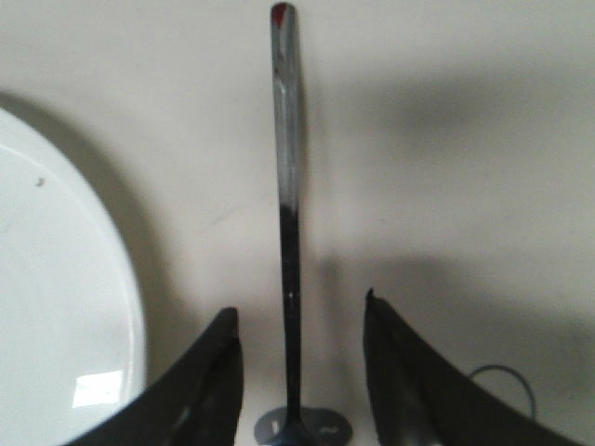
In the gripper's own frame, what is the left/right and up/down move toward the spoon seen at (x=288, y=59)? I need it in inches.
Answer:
Aligning the claw with the spoon seen at (x=288, y=59) in gripper coordinates takes 0.2 in to the left and 2.5 in up.
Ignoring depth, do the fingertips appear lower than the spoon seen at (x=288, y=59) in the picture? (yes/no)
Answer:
Yes.
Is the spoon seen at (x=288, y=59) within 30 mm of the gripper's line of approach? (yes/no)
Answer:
no
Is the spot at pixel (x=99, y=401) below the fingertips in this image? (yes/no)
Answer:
Yes.
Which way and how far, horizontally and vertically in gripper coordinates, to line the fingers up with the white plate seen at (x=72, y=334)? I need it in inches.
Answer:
Aligning the claw with the white plate seen at (x=72, y=334) in the end effector's frame takes 3.1 in to the left and 1.0 in down.
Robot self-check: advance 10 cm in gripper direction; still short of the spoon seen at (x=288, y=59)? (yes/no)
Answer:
no
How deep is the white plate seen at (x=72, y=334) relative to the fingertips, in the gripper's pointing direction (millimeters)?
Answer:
Close to 36 mm.
